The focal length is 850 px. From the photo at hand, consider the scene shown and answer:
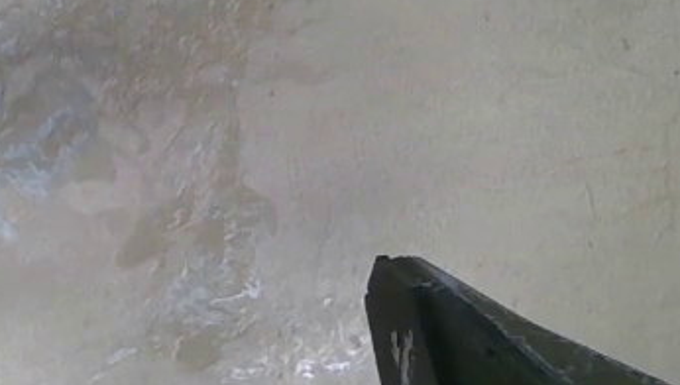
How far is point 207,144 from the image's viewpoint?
0.810 ft

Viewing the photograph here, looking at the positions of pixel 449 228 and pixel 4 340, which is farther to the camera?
pixel 449 228

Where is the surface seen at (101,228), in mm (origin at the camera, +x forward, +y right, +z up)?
(242, -70, -11)

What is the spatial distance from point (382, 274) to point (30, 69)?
0.130m

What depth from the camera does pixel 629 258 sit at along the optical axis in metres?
0.297

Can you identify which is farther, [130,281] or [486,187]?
[486,187]

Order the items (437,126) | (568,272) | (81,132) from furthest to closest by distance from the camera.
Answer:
1. (568,272)
2. (437,126)
3. (81,132)

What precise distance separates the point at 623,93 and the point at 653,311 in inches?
2.87

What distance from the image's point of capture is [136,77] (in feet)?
0.778

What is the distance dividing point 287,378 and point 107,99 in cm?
10.3

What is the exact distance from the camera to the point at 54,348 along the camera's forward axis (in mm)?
243

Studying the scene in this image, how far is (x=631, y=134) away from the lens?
0.289 meters

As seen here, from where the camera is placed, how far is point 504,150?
0.907 feet

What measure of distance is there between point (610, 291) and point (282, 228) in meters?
0.112

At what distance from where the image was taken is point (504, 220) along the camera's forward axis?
0.281 metres

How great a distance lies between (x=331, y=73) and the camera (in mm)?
255

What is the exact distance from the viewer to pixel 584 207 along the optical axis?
28.9cm

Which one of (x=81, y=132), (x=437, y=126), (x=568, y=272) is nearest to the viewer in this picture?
(x=81, y=132)

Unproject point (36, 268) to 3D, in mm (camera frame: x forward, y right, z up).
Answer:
(238, -89, -23)

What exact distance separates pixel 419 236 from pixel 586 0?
0.089 meters

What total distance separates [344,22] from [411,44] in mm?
22

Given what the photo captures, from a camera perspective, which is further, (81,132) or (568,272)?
(568,272)

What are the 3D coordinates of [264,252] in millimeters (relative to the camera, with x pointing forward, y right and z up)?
(258, -24, -18)
